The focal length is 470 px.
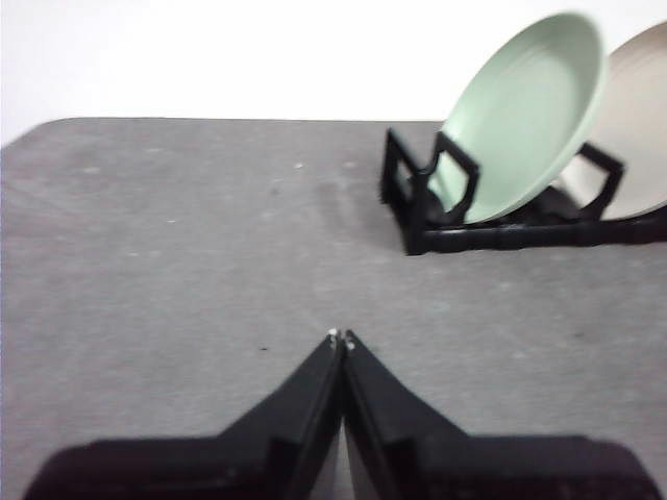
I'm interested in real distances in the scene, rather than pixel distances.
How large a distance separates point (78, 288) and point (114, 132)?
37.1 centimetres

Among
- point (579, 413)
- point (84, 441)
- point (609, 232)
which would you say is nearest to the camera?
point (84, 441)

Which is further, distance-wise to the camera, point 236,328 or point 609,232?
point 609,232

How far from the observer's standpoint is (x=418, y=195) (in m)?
0.386

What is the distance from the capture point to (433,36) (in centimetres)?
70.5

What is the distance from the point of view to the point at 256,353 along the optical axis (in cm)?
30.1

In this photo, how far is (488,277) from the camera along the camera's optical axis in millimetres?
385

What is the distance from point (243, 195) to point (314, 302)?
7.71 inches

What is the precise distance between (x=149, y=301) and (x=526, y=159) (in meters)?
0.327

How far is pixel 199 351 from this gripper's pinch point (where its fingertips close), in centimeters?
19.3

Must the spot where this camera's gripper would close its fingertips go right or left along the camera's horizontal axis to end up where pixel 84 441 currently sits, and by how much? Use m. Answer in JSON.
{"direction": "left", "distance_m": 0.131}

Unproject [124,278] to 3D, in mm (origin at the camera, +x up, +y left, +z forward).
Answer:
(-21, 165, 361)

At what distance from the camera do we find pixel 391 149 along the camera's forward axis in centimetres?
46.9

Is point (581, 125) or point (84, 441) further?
point (581, 125)

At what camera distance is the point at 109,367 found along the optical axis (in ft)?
0.939

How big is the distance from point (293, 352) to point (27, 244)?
0.259m

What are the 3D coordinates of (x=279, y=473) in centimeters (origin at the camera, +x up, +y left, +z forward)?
(-2.9, 0.8, 6.1)

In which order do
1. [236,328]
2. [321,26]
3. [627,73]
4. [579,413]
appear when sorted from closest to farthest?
[579,413] → [236,328] → [627,73] → [321,26]

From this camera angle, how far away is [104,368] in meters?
0.285

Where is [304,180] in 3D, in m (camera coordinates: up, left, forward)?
(0.080, 0.041, 0.537)

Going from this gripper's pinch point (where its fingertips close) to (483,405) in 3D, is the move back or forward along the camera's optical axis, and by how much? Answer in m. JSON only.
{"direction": "forward", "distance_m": 0.141}

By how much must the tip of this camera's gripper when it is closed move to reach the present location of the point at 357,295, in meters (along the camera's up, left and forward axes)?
(-0.007, -0.013, 0.225)

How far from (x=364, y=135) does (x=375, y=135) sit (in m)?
0.017

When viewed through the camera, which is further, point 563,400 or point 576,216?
point 576,216

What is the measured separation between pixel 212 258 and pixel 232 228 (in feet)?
0.174

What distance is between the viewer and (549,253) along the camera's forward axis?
0.422m

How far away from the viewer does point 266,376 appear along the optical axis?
0.286 m
